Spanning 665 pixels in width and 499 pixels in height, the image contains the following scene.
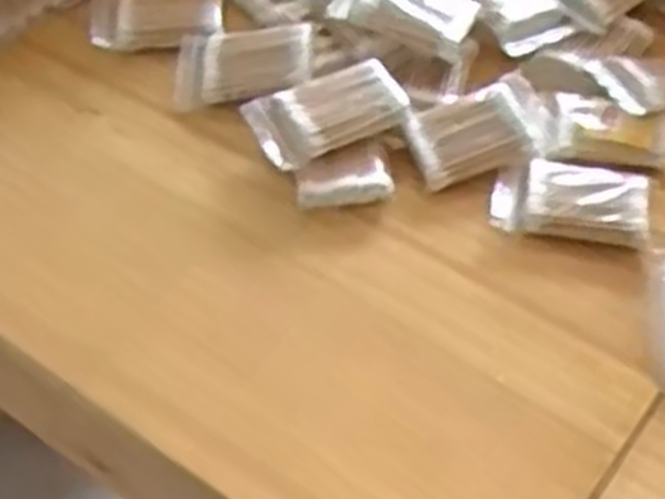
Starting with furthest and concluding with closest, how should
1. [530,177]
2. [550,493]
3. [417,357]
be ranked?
[530,177], [417,357], [550,493]

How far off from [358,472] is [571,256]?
189 millimetres

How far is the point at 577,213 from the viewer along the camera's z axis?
2.156ft

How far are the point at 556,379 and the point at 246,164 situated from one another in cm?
24.5

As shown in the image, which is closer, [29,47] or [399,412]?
[399,412]

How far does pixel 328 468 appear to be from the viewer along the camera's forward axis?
0.58m

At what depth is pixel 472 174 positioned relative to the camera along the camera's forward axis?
0.69 meters

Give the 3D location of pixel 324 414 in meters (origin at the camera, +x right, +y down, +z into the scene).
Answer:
(-0.004, 0.087, 0.592)

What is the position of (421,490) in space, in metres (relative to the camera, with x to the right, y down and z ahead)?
(0.045, 0.122, 0.565)

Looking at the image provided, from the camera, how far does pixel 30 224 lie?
70.4 cm

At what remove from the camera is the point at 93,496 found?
3.616 ft

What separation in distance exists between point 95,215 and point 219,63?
5.05 inches

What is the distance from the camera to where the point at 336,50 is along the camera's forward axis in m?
0.76

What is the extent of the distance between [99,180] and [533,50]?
0.993ft

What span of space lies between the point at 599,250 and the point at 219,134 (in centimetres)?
25.6

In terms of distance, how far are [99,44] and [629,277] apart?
38.7cm

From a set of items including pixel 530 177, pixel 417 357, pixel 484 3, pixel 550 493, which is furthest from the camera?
pixel 484 3

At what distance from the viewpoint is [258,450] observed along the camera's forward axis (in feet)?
1.93

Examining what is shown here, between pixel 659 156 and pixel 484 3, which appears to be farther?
pixel 484 3

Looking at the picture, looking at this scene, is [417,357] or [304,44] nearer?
[417,357]

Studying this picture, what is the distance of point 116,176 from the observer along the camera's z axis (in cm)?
71.5

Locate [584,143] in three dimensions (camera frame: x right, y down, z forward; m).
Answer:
(0.160, -0.067, 0.699)

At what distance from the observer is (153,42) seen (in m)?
0.77
